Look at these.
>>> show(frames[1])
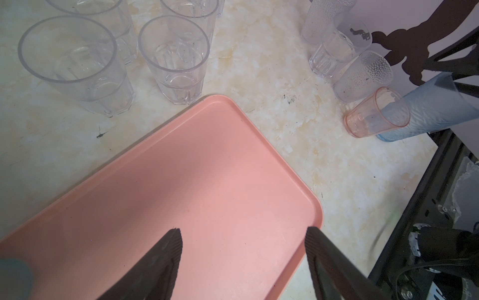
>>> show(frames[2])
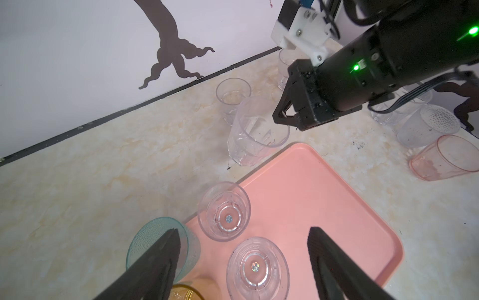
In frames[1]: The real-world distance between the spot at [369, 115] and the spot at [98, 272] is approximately forty-four centimetres.
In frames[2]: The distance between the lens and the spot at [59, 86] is forty centimetres.
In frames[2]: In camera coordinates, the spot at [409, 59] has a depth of twelve centimetres.
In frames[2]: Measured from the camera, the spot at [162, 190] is thirty-seven centimetres away.
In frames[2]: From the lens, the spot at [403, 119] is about forty-five centimetres away.
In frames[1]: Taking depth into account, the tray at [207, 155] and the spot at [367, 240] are thirty centimetres apart.
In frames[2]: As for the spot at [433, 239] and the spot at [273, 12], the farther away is the spot at [273, 12].
